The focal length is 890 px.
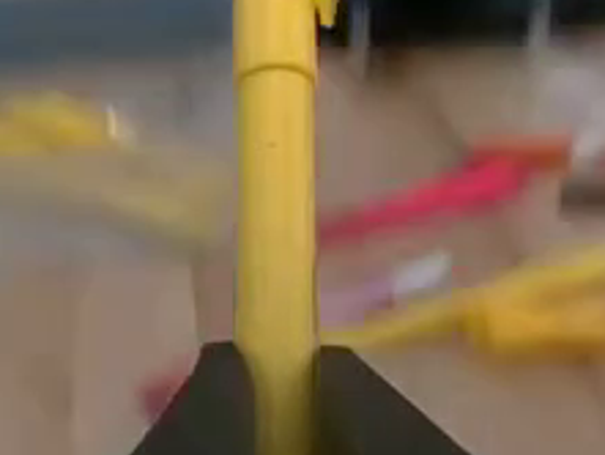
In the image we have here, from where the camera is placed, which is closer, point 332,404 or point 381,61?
point 332,404

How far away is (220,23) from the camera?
0.489 meters

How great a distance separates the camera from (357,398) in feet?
0.297

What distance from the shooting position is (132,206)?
1.185ft

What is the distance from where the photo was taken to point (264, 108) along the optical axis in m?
0.110

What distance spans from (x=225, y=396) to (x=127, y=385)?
0.230 metres

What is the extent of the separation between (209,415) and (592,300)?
11.85 inches

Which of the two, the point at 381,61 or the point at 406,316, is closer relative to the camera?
the point at 406,316

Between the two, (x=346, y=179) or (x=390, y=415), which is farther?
(x=346, y=179)

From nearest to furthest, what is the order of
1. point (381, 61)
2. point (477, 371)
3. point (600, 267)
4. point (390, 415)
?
point (390, 415), point (477, 371), point (600, 267), point (381, 61)

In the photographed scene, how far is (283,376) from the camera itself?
9.8cm

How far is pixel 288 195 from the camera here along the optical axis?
0.350ft

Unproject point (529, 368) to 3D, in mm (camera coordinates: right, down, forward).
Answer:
(79, 50, 327)

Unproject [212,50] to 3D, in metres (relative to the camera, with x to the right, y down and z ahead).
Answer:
(-0.053, -0.100, 0.505)

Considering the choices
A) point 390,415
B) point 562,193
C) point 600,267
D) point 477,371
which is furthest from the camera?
point 562,193

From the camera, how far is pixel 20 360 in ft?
1.037

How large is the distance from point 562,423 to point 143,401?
14.0cm

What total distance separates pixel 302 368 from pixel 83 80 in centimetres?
42.0

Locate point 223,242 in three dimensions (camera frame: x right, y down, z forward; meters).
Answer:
(-0.035, 0.006, 0.378)

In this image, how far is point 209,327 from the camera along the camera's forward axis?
1.100 ft

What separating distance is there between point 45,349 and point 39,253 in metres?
0.055

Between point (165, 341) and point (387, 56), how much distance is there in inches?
10.53

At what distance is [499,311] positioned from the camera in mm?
330
